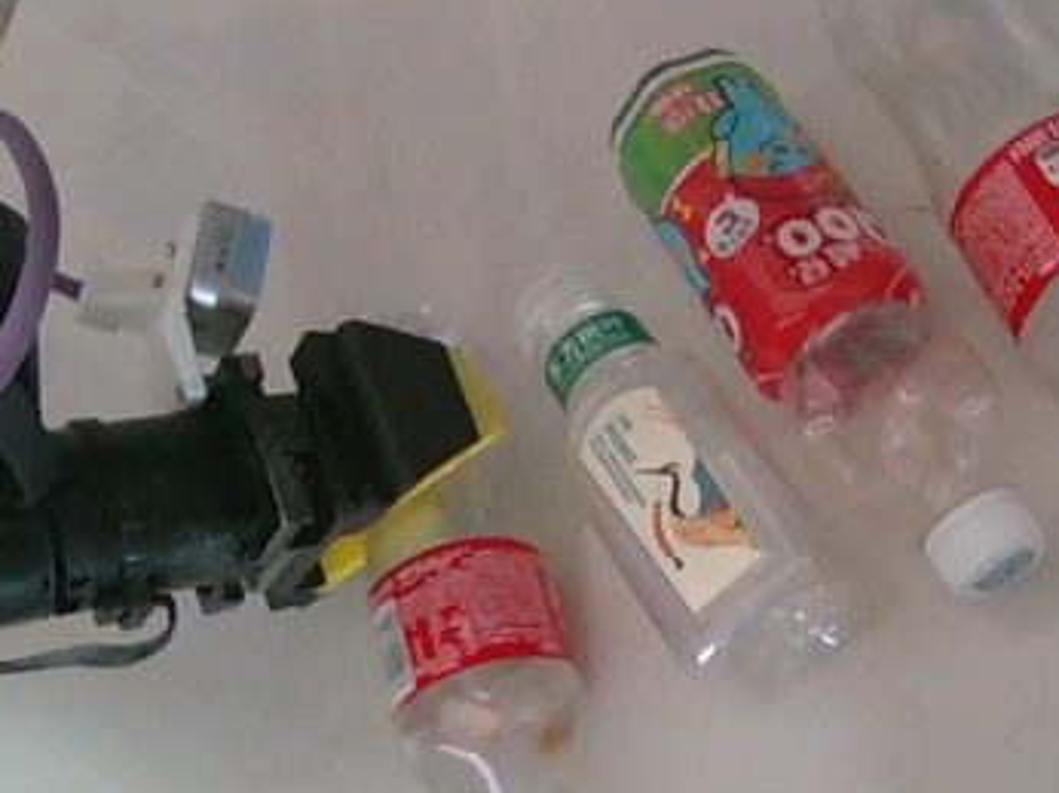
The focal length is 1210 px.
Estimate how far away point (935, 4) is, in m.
0.369
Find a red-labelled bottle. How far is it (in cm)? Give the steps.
Position in the image: (472, 647)
Opposite edges: (404, 740), (582, 694)
Span in the image = √((582 − 404)² + (740 − 694)²) = 184 px
True span ≈ 5.7 cm
Depth = focal length × true span ÷ span in the image = 1210 × 5.7 ÷ 184 = 37.5 cm
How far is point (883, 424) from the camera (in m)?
0.389
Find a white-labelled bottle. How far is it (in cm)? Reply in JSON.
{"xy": [681, 497], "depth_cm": 35.2}
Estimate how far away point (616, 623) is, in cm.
41.9
